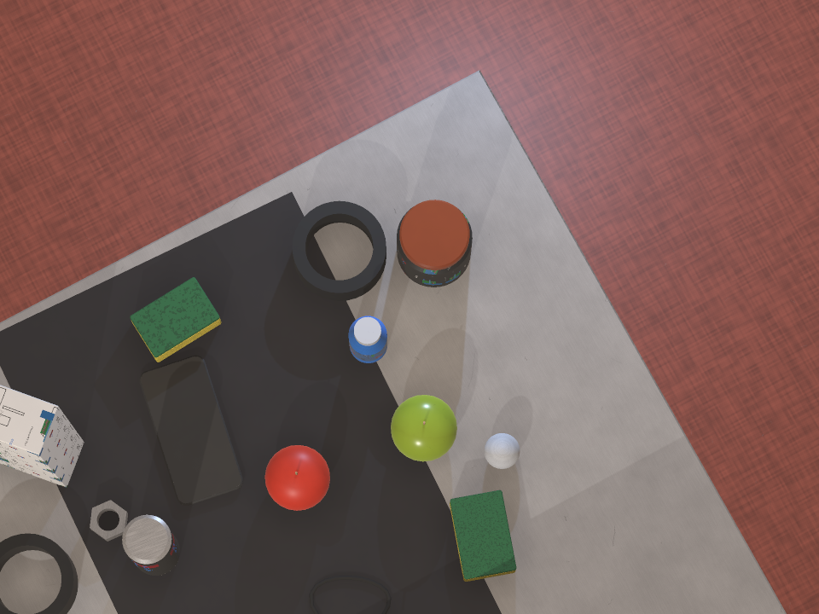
**Can you tell me whether the nut @ (97, 514) or the spot at (665, 70) is closer to the camera?**
The nut @ (97, 514)

**How far from the camera would you say the bottle @ (368, 339) is (feet)?**
11.3 ft

**Does the spot at (241, 483) sit beyond the 9 ft mark from the camera? Yes or no?**
Yes

